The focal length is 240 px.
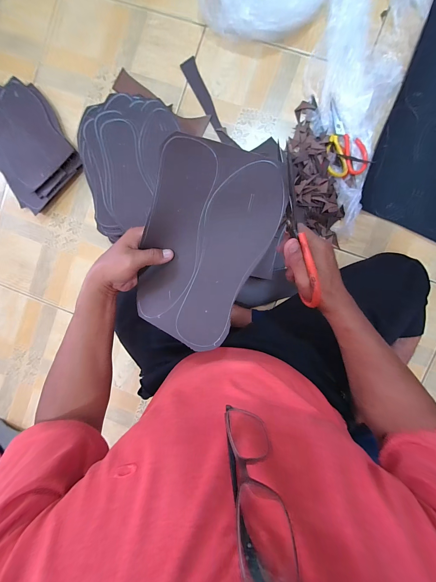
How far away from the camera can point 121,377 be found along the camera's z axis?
66.9 cm

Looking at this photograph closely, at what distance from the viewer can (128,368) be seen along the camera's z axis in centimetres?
66.9

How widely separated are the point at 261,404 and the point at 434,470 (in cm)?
17.8

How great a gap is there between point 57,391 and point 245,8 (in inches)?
32.30

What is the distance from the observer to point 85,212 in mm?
641

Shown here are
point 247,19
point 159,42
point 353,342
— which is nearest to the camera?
point 353,342

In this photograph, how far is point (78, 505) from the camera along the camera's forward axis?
7.48 inches

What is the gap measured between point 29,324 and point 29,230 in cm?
26.2

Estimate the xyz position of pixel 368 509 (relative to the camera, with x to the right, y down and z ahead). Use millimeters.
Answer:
(116, 168, 186)

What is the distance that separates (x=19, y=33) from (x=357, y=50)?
0.843m

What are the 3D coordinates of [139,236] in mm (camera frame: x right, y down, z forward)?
(-113, -78, 344)

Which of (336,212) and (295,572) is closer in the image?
(295,572)

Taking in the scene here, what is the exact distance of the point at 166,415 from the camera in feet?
0.875

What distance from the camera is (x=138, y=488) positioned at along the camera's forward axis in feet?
0.640

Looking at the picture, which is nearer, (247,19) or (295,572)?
(295,572)

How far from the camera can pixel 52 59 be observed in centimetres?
62.5

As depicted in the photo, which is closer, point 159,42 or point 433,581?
point 433,581

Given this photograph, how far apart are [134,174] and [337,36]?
1.832 feet

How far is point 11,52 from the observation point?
0.614 m

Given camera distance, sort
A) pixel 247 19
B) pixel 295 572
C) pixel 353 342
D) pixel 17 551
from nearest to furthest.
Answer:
1. pixel 295 572
2. pixel 17 551
3. pixel 353 342
4. pixel 247 19

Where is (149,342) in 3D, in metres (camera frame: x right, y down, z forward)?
(-0.140, 0.104, 0.488)

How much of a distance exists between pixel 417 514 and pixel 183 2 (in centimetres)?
99.5

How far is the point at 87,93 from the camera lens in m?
0.629
